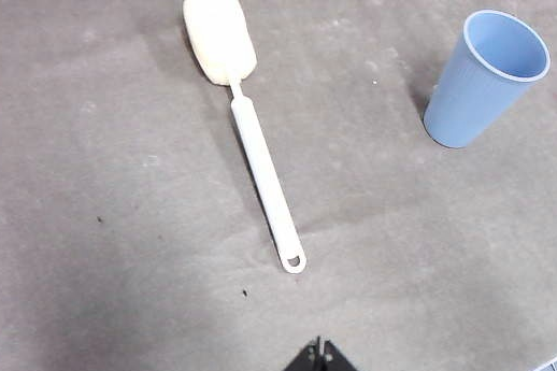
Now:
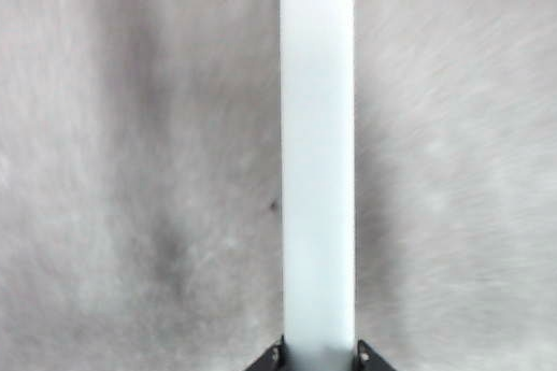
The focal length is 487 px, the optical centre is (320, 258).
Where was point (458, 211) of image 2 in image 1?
[347, 167]
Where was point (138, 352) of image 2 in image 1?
[223, 224]
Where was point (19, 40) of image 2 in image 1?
[152, 111]
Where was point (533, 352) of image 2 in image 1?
[390, 218]
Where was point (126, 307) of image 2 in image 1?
[214, 208]
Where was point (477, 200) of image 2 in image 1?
[354, 163]
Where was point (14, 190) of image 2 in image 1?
[159, 166]
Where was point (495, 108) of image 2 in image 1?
[353, 129]
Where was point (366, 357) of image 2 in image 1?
on the gripper
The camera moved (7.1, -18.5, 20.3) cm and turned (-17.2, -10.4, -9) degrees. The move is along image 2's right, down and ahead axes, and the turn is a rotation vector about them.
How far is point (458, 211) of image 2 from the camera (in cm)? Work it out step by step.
Match in image 1: (347, 167)
Lens distortion: small
Without the rotation = (347, 167) rotated by (17.2, 10.4, 9) degrees = (475, 10)
Parallax in y = 10 − 211 = -201 px
Pixels from centre = 10 − 258 = -248 px
Depth = (focal length × move down − pixels from centre × move ahead) ÷ parallax = (487 × (-18.5) − (-248) × 20.3) ÷ (-201) = (-9009.5 − (-5034.4)) ÷ (-201) = -3975.1 ÷ (-201) = 19.8 cm
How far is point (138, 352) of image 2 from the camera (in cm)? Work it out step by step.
Match in image 1: (223, 224)
Lens distortion: small
Without the rotation = (223, 224) rotated by (17.2, 10.4, 9) degrees = (328, 63)
Parallax in y = 63 − 352 = -289 px
Pixels from centre = 63 − 258 = -195 px
Depth = (focal length × move down − pixels from centre × move ahead) ÷ parallax = (487 × (-18.5) − (-195) × 20.3) ÷ (-289) = (-9009.5 − (-3958.5)) ÷ (-289) = -5051 ÷ (-289) = 17.5 cm
